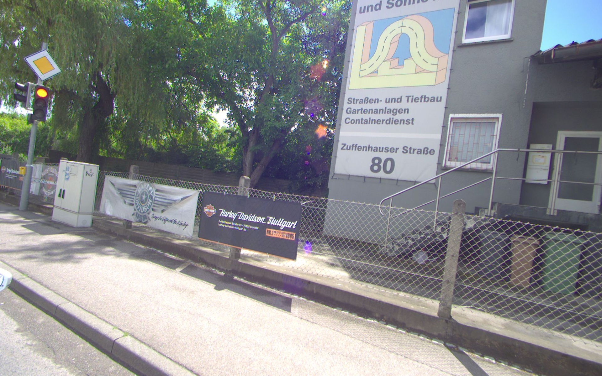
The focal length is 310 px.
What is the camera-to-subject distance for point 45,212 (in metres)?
8.07

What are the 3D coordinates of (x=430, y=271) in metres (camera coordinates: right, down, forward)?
(2.64, 1.48, 6.35)

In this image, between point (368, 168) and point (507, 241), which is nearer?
point (507, 241)

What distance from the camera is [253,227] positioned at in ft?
15.5

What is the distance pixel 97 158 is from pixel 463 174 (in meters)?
20.9

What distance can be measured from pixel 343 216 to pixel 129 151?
1669 cm

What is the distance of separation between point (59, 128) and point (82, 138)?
116 cm

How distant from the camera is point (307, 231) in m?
4.30

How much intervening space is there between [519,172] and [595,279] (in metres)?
2.83

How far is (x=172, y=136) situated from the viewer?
23.4 m

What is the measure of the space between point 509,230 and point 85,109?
2053 cm

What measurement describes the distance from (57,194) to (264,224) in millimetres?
5662

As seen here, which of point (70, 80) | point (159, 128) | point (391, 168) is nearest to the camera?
point (391, 168)

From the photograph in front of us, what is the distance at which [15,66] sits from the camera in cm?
1435

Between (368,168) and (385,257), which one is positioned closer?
(385,257)

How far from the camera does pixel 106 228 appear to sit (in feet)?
21.8

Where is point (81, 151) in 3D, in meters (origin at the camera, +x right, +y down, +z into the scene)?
(-13.33, -2.63, 18.62)

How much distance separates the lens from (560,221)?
5765mm

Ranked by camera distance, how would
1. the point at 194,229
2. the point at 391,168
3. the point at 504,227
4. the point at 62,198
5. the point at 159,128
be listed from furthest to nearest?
the point at 159,128 > the point at 391,168 > the point at 504,227 > the point at 62,198 > the point at 194,229

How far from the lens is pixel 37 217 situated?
7464mm

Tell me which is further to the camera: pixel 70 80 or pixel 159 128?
pixel 159 128

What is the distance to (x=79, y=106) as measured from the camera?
1652 cm

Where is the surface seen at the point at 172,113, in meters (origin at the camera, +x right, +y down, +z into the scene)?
(-8.55, -5.26, 20.33)
